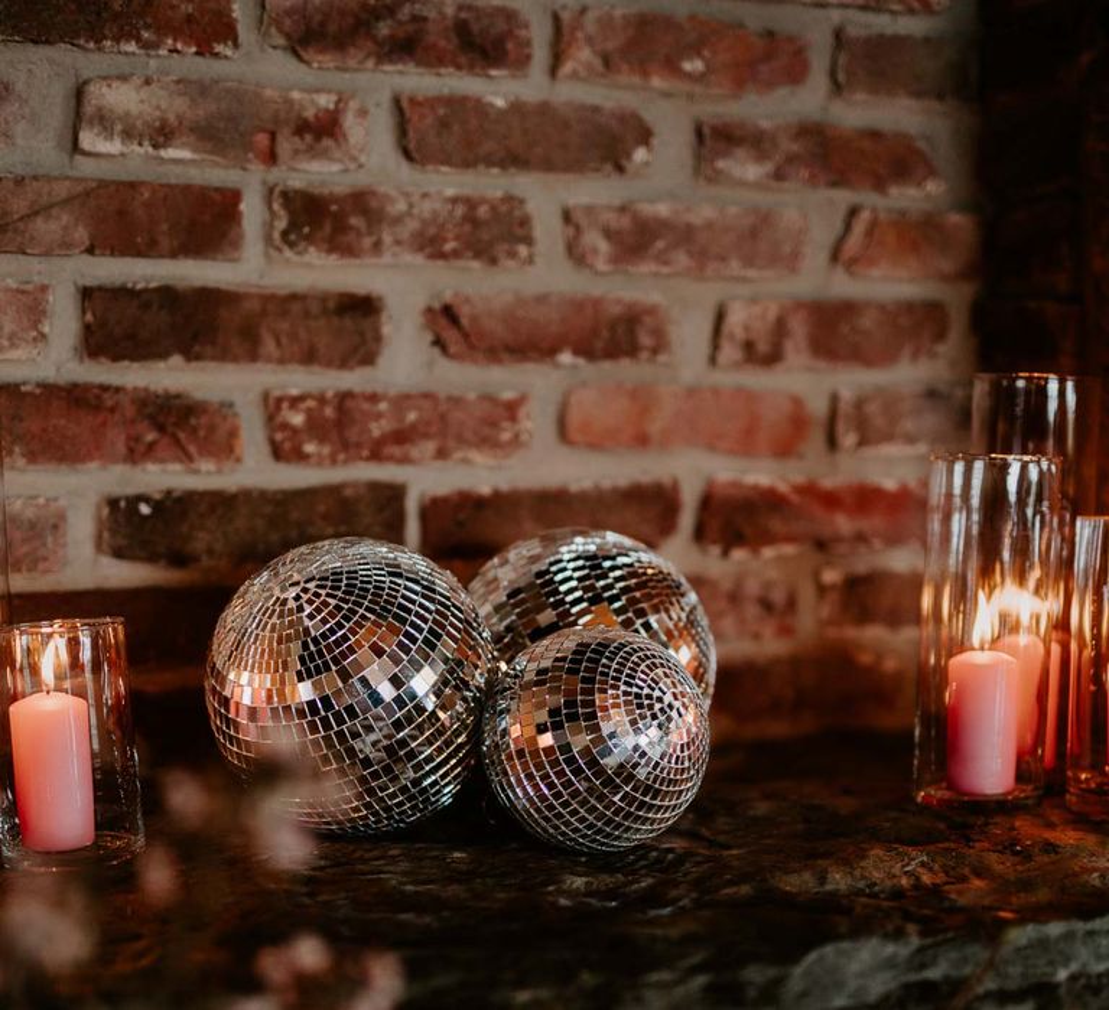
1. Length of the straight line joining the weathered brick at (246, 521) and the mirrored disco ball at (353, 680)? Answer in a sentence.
In the real scene, the weathered brick at (246, 521) and the mirrored disco ball at (353, 680) are separated by 0.8 ft, point to point.
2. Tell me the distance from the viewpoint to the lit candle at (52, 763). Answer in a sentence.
The camera is separated from the lit candle at (52, 763) by 4.1 ft.
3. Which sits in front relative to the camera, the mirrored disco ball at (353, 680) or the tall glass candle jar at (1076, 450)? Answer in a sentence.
Checking the mirrored disco ball at (353, 680) against the tall glass candle jar at (1076, 450), the one with less depth is the mirrored disco ball.
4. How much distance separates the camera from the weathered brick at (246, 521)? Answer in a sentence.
Relative to the camera, the weathered brick at (246, 521) sits at a depth of 4.7 ft.
